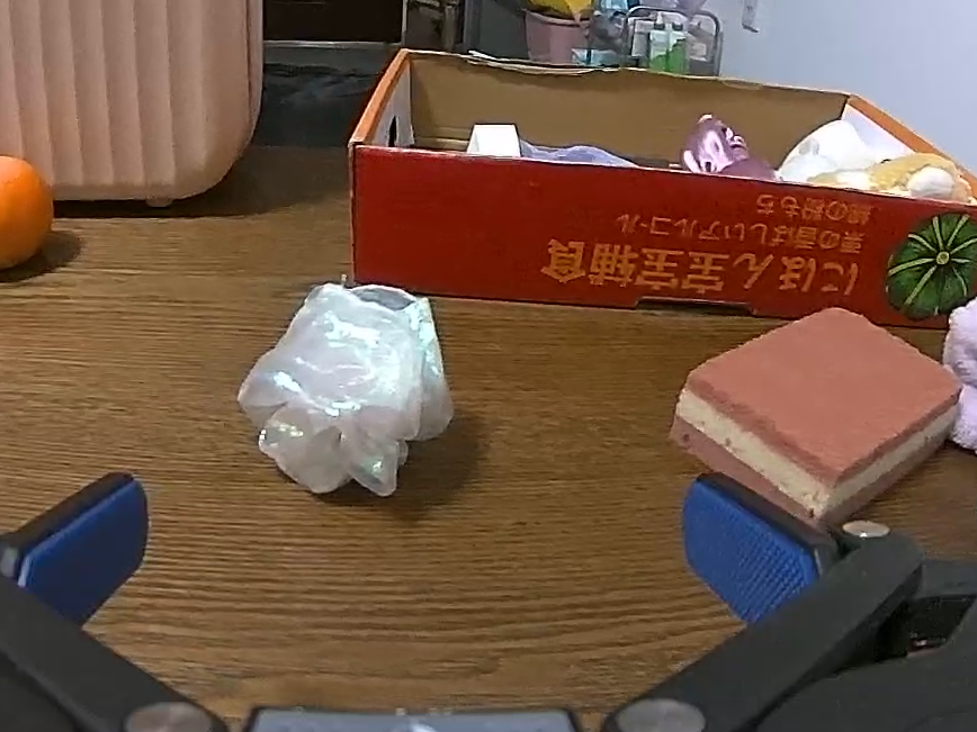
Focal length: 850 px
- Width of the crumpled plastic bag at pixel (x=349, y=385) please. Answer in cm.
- Approximately 5.6 centimetres.
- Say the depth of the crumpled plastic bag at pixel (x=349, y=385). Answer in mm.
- Approximately 239 millimetres.
